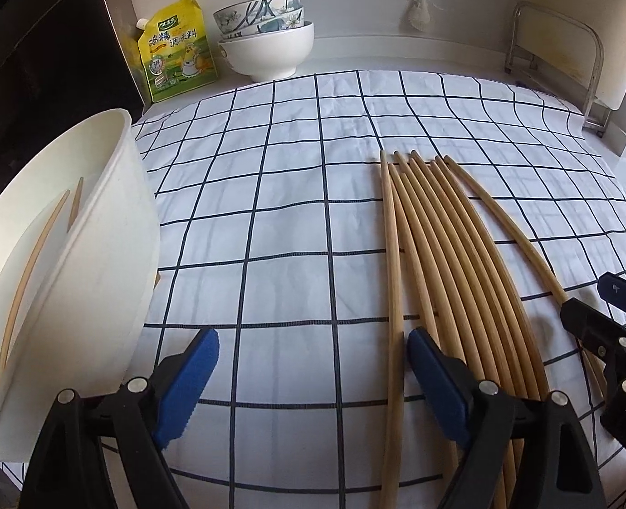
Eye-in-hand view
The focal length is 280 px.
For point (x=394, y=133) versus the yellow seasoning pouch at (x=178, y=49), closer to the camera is point (x=394, y=133).
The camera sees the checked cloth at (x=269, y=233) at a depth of 16.2 centimetres.
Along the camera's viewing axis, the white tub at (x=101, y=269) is 8.8 centimetres out.
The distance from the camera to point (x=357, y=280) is 13.8 centimetres.
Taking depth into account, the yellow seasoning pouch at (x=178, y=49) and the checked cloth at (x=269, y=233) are 41.3 centimetres apart.
